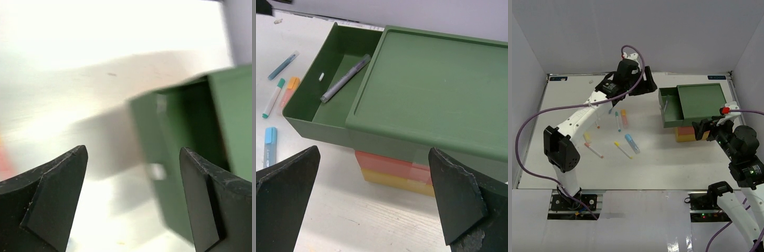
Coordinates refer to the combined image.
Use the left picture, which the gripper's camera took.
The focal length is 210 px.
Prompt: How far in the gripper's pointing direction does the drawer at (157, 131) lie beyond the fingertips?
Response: 2.3 in more.

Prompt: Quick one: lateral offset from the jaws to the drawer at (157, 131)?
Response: From here, 0.9 in to the right.

